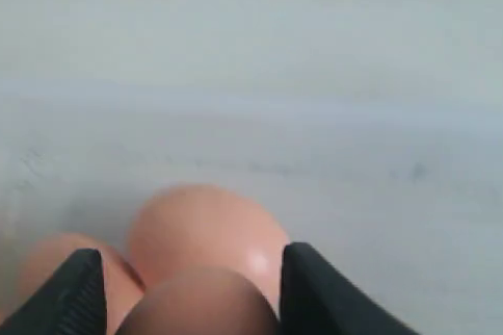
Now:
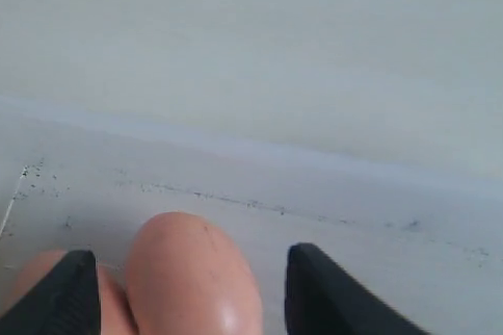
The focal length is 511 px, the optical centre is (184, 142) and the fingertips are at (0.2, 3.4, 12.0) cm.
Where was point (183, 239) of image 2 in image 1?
[185, 211]
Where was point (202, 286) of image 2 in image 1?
[209, 260]
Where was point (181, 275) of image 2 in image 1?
[186, 249]
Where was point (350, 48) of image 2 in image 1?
out of view
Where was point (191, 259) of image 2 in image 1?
[196, 231]
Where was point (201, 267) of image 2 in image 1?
[207, 241]
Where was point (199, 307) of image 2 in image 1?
[207, 280]
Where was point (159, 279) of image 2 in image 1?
[164, 255]
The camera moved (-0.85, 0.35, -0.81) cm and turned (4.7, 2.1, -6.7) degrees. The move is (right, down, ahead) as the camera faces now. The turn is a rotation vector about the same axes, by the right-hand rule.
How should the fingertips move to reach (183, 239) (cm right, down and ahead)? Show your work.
In image 1: (185, 211)
Lens distortion: small
Corrected for the turn = (185, 211) rotated by (-4.7, -2.1, 6.7) degrees = (156, 253)
Parallax in x = 156 - 183 = -27 px
Pixels from centre = 156 - 184 = -28 px
Depth = (focal length * move right - pixels from centre * move ahead) / parallax = (511 * (-0.85) - (-28) * (-0.81)) / (-27) = (-434.35 - 22.68) / (-27) = -457.03 / (-27) = 16.9 cm
Right of the camera = (x - centre x) * depth / focal length = (183 - 184) * 16.9 / 511 = 0.0 cm
Down from the camera = (y - centre y) * depth / focal length = (239 - 142) * 16.9 / 511 = 3.2 cm
From the fingertips = (right, down, depth) - fingertips = (0.0, 3.2, 16.9) - (0.2, 3.4, 12.0) = (-0.2, -0.2, 4.9) cm
Would closing now pinch that exact spot? no
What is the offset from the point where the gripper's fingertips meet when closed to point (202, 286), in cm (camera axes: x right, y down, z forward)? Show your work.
In image 1: (209, 260)
Lens distortion: small
Corrected for the turn = (209, 260) rotated by (-4.7, -2.1, 6.7) degrees = (174, 306)
Parallax in x = 174 - 202 = -28 px
Pixels from centre = 174 - 184 = -10 px
Depth = (focal length * move right - pixels from centre * move ahead) / parallax = (511 * (-0.85) - (-10) * (-0.81)) / (-28) = (-434.35 - 8.1) / (-28) = -442.45 / (-28) = 15.8 cm
Right of the camera = (x - centre x) * depth / focal length = (202 - 184) * 15.8 / 511 = 0.6 cm
Down from the camera = (y - centre y) * depth / focal length = (286 - 142) * 15.8 / 511 = 4.5 cm
From the fingertips = (right, down, depth) - fingertips = (0.6, 4.5, 15.8) - (0.2, 3.4, 12.0) = (0.4, 1.1, 3.8) cm
Would closing now pinch that exact spot? no
